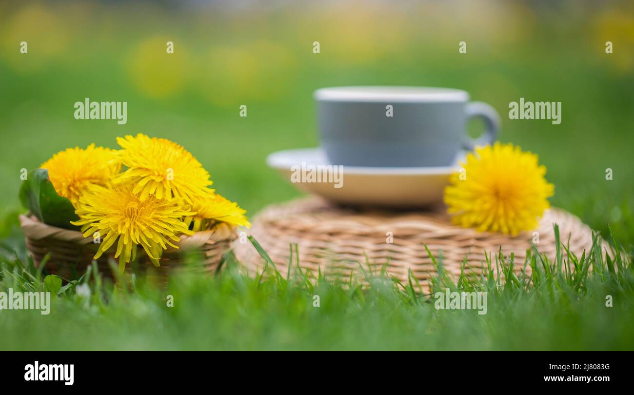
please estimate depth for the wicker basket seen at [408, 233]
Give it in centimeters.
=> 55.9cm
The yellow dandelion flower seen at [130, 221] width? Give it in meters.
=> 0.063m
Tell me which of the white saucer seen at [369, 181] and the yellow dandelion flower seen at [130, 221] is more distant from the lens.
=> the white saucer
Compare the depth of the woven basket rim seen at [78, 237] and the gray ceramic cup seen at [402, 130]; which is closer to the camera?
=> the woven basket rim
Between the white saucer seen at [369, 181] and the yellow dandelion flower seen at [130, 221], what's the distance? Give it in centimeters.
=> 16.0cm
